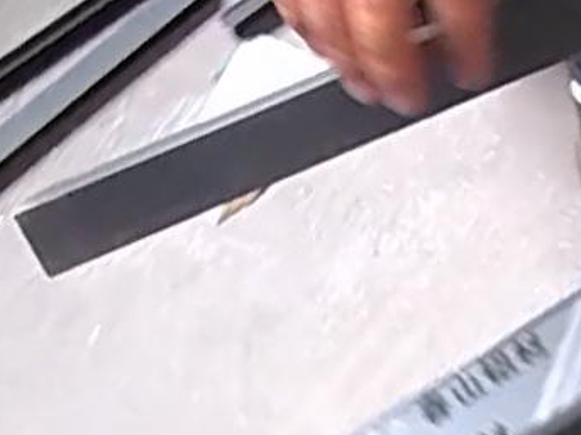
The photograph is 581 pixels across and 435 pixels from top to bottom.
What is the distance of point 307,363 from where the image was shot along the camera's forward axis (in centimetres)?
116.9

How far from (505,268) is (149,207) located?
78.6 centimetres

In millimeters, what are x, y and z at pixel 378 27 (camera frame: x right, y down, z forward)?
(32, -69, 387)

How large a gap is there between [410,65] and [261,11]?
0.88 metres

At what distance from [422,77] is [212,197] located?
110 mm

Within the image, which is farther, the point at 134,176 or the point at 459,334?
the point at 459,334

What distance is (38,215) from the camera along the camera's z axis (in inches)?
18.14

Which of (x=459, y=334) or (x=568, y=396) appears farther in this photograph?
(x=459, y=334)

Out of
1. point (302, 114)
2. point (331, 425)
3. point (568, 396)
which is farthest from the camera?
point (331, 425)

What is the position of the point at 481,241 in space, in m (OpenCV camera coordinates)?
(0.214, 0.027, 1.192)

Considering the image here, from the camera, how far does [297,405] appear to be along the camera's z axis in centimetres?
115.7

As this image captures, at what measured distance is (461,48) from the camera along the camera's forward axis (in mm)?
408

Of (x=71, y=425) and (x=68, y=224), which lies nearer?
(x=68, y=224)

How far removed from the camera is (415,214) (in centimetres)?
119.5

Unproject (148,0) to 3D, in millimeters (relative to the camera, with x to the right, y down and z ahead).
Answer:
(-164, -252, 1259)

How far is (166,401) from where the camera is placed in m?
1.17

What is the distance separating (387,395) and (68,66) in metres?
0.52

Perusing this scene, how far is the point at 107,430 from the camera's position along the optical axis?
3.857 ft

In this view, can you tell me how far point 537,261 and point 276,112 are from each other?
79.6 centimetres

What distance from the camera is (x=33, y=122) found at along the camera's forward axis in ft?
4.08

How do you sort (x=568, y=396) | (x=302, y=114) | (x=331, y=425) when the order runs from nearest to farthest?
(x=302, y=114) < (x=568, y=396) < (x=331, y=425)

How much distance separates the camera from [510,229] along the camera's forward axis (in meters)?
1.19

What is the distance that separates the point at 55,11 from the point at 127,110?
0.15 meters
